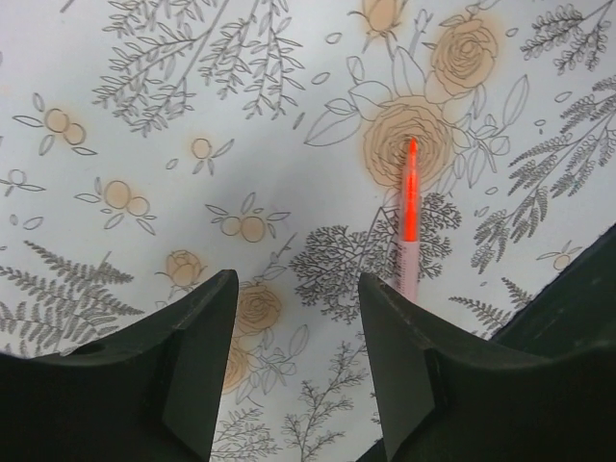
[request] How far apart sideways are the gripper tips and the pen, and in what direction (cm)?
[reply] 5.1 cm right
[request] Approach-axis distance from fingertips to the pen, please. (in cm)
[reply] 3.9 cm
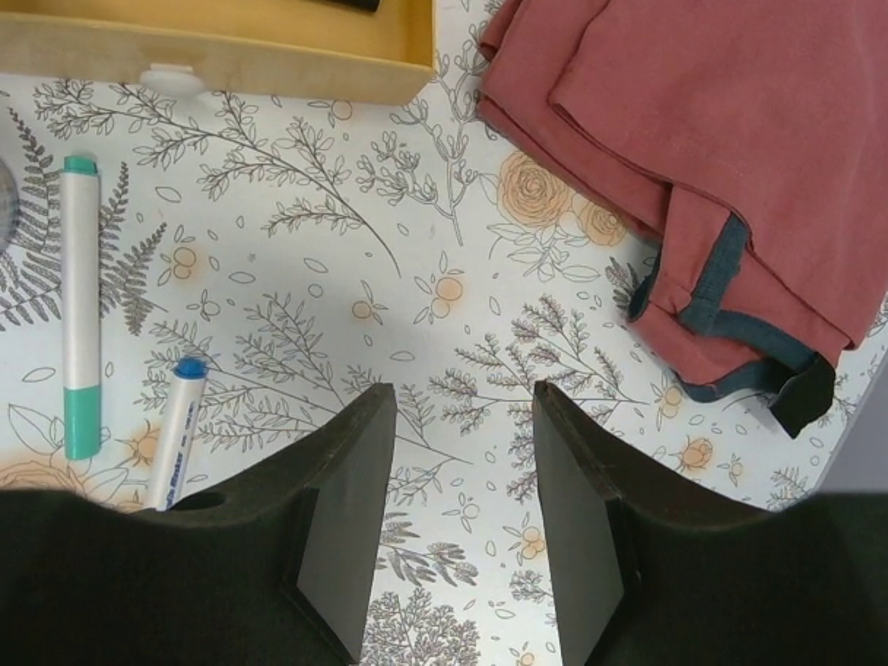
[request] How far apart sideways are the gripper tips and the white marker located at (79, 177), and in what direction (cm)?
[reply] 15.2 cm left
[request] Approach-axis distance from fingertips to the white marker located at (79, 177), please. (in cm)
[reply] 10.5 cm
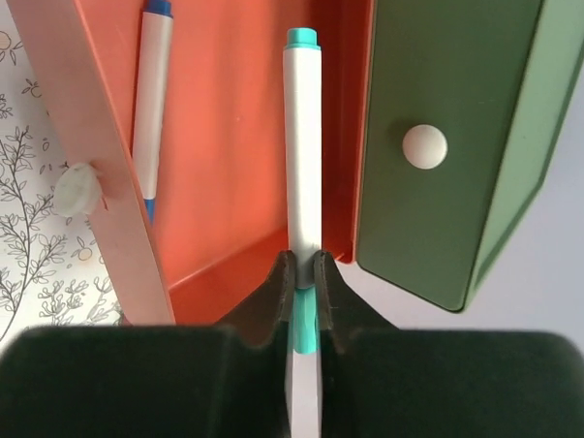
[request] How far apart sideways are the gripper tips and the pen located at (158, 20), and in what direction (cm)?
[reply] 6.7 cm left
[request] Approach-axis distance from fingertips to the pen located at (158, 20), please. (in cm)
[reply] 9.1 cm
